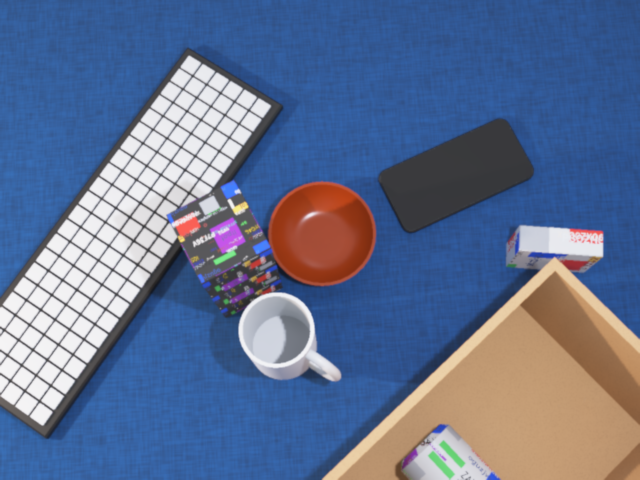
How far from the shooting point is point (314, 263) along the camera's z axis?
0.989m

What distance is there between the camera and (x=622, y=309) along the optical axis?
3.199ft

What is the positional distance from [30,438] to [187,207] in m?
0.324

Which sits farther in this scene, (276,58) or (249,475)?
(276,58)

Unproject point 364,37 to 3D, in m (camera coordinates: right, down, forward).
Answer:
(0.051, -0.232, 1.058)

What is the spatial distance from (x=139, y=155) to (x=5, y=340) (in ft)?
0.791

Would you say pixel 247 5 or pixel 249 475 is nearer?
pixel 249 475

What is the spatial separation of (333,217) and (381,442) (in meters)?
0.243

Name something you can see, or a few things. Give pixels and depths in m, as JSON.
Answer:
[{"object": "box", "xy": [226, 248], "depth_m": 0.812}]

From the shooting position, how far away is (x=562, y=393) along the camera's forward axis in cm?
95.2

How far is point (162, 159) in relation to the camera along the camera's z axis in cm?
100.8

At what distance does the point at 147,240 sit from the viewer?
3.234 ft

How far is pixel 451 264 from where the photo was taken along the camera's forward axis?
99.0 cm

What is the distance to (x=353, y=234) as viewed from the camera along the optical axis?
99.4 cm

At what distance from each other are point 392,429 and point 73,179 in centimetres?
44.1

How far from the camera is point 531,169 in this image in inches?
39.63

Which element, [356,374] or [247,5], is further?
[247,5]

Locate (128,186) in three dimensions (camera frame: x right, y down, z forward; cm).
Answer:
(-20.8, -5.8, 100.1)
